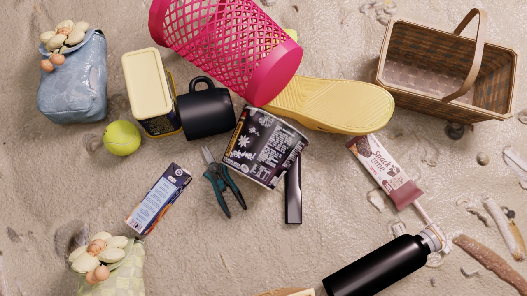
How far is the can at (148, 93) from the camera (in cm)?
69.0
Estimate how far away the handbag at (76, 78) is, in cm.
69.0
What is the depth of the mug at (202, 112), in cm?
70.1
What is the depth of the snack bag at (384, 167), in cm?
70.5
